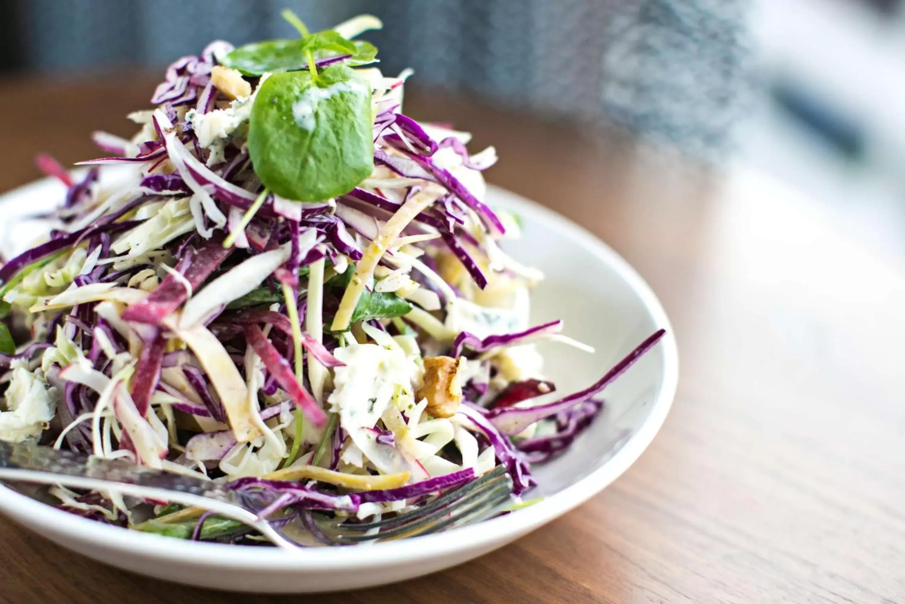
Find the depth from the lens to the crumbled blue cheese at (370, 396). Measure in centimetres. 36.7 centimetres
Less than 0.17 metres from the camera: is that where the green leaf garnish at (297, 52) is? no
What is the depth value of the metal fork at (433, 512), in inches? 14.1 inches
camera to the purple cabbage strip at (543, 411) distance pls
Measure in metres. 0.402 metres
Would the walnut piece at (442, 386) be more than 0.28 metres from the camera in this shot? yes
